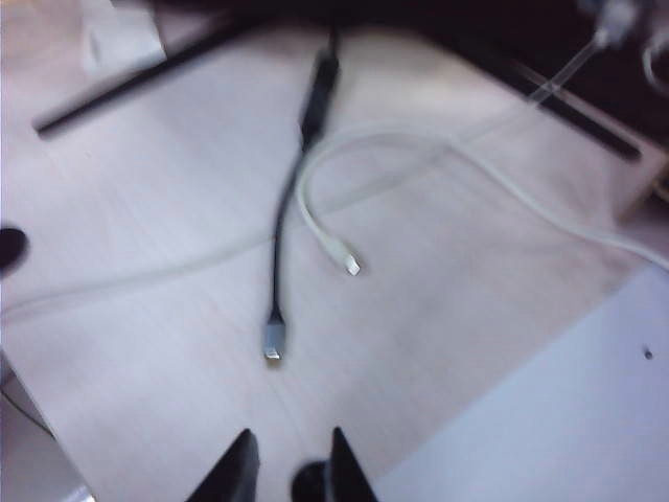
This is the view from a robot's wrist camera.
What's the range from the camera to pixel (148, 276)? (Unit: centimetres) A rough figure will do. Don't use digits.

thirty-two centimetres

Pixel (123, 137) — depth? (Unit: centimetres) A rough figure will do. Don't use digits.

thirty-eight centimetres

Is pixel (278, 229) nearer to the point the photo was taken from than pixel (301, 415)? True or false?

false

